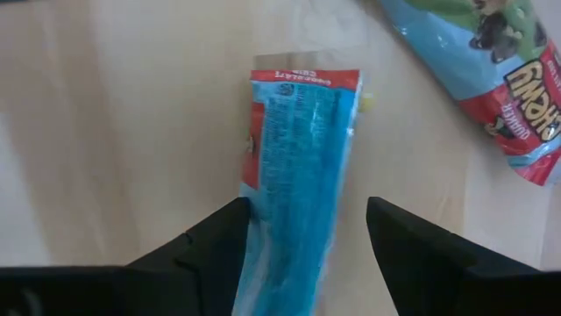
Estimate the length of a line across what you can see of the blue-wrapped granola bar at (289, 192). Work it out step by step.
Real size ~ 3.5 cm
Opposite edges: (241, 188), (338, 196)
Size in the image = sqrt((338 - 241)**2 + (196 - 188)**2) = 97 px
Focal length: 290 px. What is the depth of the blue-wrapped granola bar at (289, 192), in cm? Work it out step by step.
Depth = focal length * real size / size in the image = 290 * 3.5 / 97 = 10.5 cm
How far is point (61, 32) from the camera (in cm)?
9.9
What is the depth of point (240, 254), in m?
0.093
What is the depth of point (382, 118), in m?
0.118
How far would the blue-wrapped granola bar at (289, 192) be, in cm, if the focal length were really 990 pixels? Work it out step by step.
Depth = focal length * real size / size in the image = 990 * 3.5 / 97 = 35.7 cm
